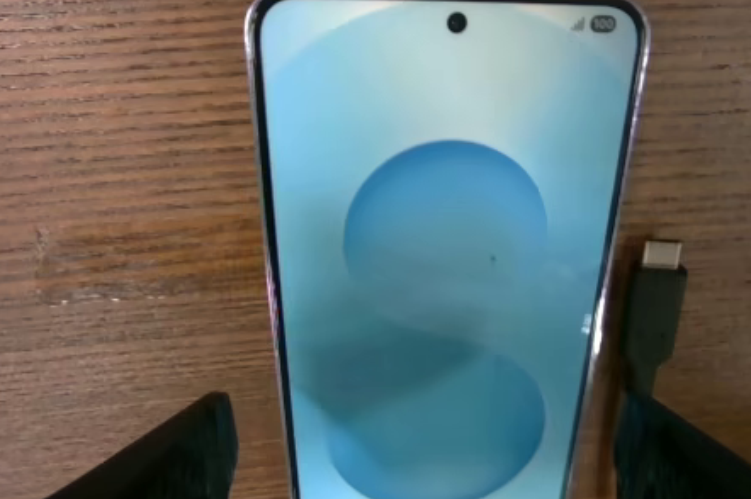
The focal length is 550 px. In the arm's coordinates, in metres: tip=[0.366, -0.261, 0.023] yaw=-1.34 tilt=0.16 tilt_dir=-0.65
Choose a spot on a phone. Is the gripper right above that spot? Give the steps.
Phone: pixel (447, 97)
Where the gripper would land: (415, 362)
Error right in the image ≈ 0.005 m
Error up in the image ≈ 0.052 m
Image right, in the arm's axes = (cos(yaw), sin(yaw)) = (cos(-1.34), sin(-1.34)) = (0.229, -0.973)
Image up, in the arm's axes = (-sin(yaw), cos(yaw)) = (0.973, 0.229)
Move = error right × image right + error up × image up = 0.005 × (0.229, -0.973) + 0.052 × (0.973, 0.229) = (0.052, 0.007) m
Goal = tip + move = (0.366, -0.261) + (0.052, 0.007) = (0.418, -0.254) m
Distance to move = √(0.052² + 0.007²) = 0.052 m
Lined up (within 0.02 m)? 0.052 ≥ 0.02, so no
